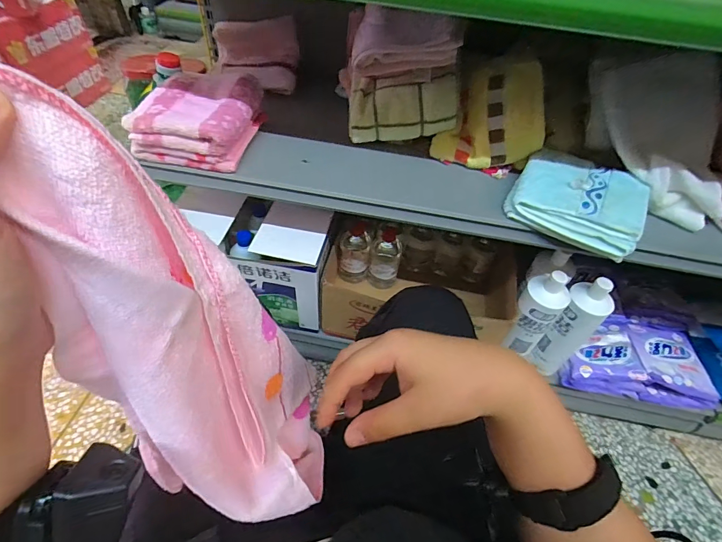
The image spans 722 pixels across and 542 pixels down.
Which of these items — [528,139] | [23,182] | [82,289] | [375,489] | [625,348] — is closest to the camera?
[23,182]

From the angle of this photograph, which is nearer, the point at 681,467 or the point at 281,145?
the point at 281,145

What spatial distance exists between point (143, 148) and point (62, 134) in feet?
1.703

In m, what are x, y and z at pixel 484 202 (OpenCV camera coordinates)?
(0.194, -0.108, 0.605)

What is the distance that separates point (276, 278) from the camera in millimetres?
738

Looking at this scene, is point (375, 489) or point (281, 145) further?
point (281, 145)

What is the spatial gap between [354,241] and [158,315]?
0.699 metres

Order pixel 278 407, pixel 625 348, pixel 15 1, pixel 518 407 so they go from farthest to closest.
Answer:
pixel 15 1, pixel 625 348, pixel 278 407, pixel 518 407

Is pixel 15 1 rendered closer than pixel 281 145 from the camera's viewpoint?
No

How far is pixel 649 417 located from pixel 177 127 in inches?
44.64

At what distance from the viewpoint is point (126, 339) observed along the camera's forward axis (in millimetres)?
197

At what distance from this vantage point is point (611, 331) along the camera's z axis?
883 mm

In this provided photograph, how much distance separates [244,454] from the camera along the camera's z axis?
304 mm

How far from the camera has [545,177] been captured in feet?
1.914

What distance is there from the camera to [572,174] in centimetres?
59.1

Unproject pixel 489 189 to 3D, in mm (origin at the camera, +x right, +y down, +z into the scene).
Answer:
(206, -131, 620)

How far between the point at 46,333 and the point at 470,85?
2.140 ft

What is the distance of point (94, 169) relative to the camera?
0.157m

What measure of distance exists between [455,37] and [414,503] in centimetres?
60.2

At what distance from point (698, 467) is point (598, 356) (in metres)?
0.414

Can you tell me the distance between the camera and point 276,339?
1.076ft

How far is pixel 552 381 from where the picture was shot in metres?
0.835

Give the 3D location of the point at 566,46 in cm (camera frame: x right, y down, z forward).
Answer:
(34.4, -37.6, 64.7)
